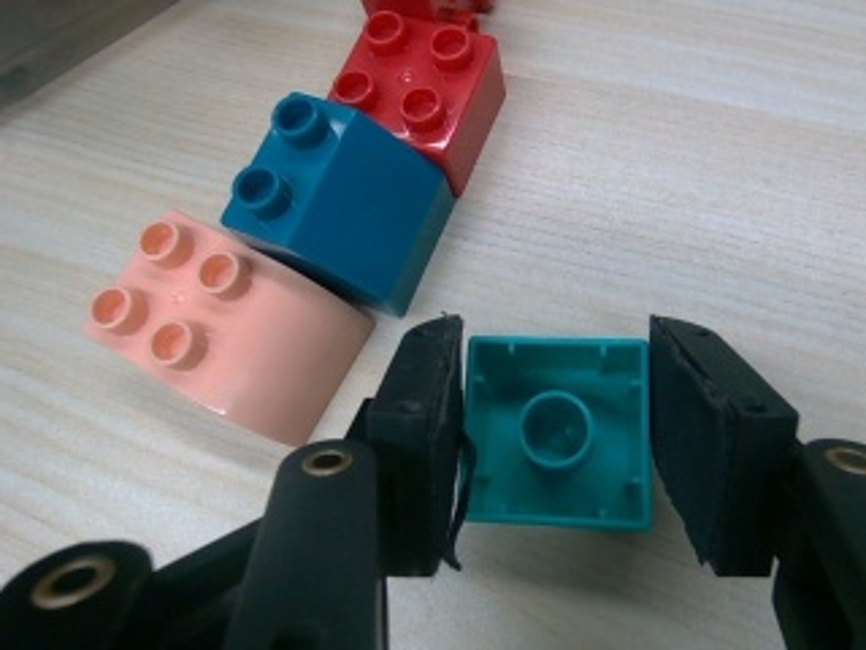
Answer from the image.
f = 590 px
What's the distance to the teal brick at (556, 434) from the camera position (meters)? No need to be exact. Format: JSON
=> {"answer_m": 0.09}
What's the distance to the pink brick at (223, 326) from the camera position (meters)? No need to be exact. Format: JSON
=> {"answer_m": 0.12}
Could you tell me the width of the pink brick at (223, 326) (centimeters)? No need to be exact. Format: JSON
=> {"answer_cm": 3}
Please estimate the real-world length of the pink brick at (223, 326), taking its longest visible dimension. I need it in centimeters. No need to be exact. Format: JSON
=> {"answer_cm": 5}
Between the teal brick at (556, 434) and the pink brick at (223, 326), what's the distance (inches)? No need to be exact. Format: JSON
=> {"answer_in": 3}
